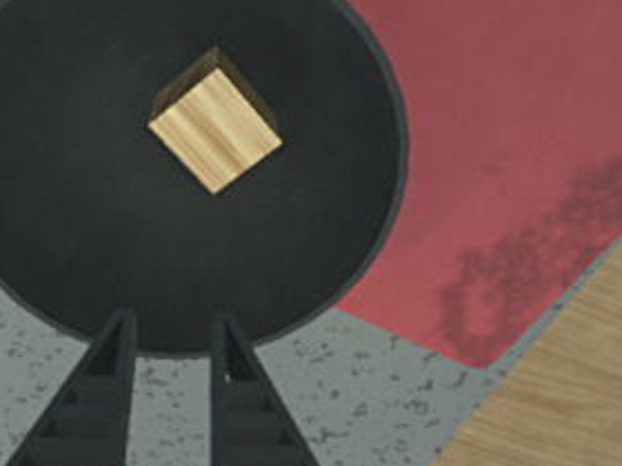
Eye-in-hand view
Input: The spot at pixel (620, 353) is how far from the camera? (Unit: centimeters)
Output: 133.3
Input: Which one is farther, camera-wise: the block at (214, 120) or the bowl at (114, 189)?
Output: bowl
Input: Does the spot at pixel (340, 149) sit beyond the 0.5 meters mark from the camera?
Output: No.
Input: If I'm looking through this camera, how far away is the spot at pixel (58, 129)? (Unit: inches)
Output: 8.5
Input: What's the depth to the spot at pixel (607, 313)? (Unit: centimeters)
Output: 127.5
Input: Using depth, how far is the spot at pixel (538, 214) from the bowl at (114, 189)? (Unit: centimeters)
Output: 17.9
